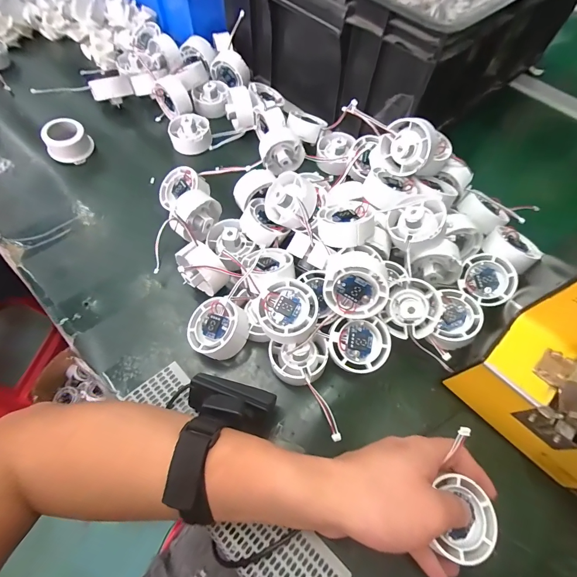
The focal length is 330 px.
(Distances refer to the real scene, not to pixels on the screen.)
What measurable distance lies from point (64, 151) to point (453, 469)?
21.09 inches

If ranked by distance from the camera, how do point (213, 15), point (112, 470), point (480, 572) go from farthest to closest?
point (213, 15), point (480, 572), point (112, 470)

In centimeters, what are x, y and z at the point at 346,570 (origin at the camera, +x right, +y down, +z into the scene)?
(4.3, 21.1, 24.6)

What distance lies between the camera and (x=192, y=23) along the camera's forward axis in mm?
477

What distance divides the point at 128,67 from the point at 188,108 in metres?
0.143

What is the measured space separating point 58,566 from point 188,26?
1.232 metres

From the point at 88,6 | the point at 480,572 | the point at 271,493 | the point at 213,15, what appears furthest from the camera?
the point at 88,6

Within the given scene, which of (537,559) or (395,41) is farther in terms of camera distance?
(395,41)

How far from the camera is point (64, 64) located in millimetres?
585

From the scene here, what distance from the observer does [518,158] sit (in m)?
0.979

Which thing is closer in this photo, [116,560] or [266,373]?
[266,373]

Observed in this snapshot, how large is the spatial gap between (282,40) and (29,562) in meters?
1.230

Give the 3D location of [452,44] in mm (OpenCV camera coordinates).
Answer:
(156, -233, 315)

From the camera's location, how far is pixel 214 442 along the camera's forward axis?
0.737 ft

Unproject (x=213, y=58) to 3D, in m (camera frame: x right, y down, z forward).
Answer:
(-0.112, -0.341, 0.490)

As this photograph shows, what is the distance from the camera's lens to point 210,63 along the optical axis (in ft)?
1.612

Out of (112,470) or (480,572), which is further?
(480,572)

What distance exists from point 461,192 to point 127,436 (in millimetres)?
410

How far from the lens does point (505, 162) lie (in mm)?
1000

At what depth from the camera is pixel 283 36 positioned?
45.3 cm

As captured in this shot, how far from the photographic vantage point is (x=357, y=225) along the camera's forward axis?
0.297 m

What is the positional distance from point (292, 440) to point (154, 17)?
2.126ft

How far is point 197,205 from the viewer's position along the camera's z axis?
34.4cm
